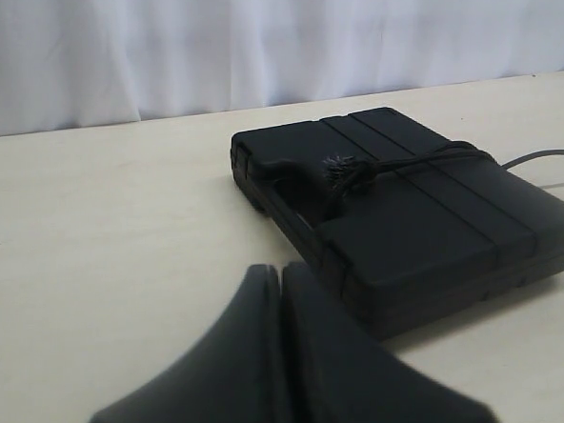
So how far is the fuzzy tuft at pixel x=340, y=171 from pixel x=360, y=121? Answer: 13.2 cm
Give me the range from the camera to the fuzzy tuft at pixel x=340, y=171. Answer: 41.2 cm
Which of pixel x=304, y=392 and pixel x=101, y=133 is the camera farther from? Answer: pixel x=101, y=133
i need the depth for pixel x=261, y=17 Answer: 61.9 cm
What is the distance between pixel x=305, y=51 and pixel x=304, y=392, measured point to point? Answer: 65.9 cm
